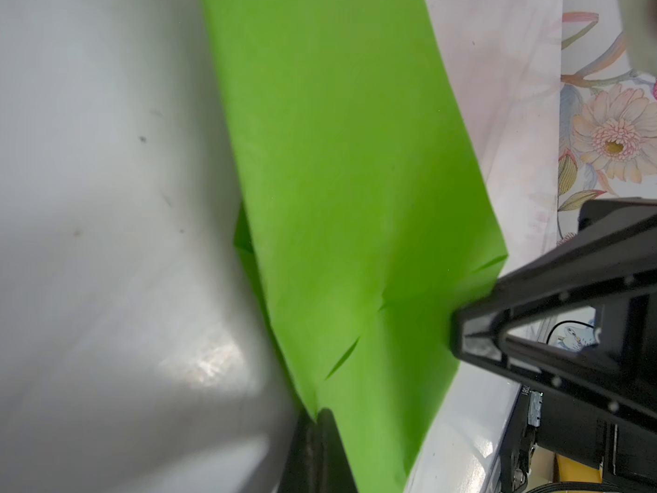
**Question:** Measure point (251, 86) to the paper at (356, 172), straight line. Use cm.
**Answer:** It comes to 3.3 cm.

**Question:** I want to know how far point (432, 487) is from the camera. Use cm.
**Answer:** The camera is 18.3 cm from point (432, 487).

**Question:** I want to know how far point (518, 430) is from the camera. Use cm.
**Answer:** The camera is 32.4 cm from point (518, 430).

**Question:** what is distance of the paper at (356, 172) to the camera
Use cm.
**Answer:** It's 8.4 cm away.

**Question:** Is point (251, 86) more distant from the camera than 4.9 cm? Return a boolean.
**Answer:** true

**Question:** Say whether point (214, 431) is located less than 20 cm from the camera that shot this. Return a boolean.
**Answer:** true

**Question:** Is point (281, 21) nearer than 3.6 cm to the camera or not? Return a boolean.
**Answer:** false

**Question:** Tell me how far it is between point (432, 487) and point (281, 21). Use cm.
**Answer:** Close to 22.2 cm.

